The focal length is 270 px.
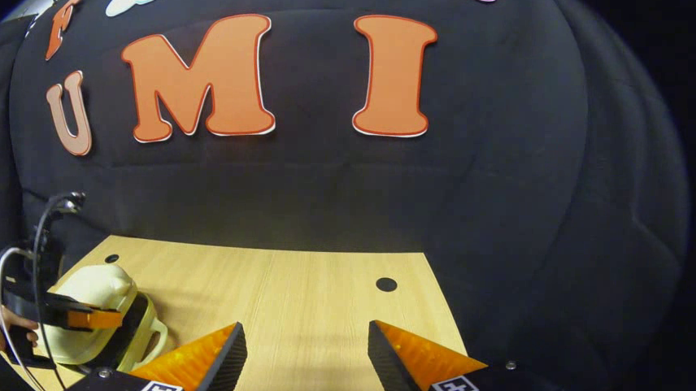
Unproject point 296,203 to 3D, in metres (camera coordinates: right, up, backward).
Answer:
(-0.120, -0.021, -0.603)

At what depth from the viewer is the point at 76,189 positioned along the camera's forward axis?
0.502 m

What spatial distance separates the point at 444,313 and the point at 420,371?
51.1 cm

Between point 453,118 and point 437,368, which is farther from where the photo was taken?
point 453,118

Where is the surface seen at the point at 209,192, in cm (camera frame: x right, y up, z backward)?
(-33.1, 1.4, -56.7)

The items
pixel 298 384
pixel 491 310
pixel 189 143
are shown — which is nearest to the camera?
pixel 298 384

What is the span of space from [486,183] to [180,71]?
749 mm

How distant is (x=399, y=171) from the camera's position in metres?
0.573

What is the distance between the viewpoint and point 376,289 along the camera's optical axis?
0.576 metres

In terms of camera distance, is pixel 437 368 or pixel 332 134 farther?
pixel 332 134

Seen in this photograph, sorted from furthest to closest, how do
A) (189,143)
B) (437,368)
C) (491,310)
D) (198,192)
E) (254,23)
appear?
(491,310), (198,192), (189,143), (254,23), (437,368)

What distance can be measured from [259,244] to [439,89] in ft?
2.032

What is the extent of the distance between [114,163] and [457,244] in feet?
3.250

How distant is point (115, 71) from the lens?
0.359 metres

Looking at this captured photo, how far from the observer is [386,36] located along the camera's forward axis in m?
0.412

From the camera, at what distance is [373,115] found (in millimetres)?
500

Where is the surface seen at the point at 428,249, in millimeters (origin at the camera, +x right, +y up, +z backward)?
(233, -169, -707)

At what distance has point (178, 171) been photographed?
1.732 feet

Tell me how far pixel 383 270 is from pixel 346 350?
0.281m

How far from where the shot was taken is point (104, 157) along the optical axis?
18.58 inches

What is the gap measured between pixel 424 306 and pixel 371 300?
12.4 centimetres

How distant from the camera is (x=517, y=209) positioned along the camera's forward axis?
2.029 ft
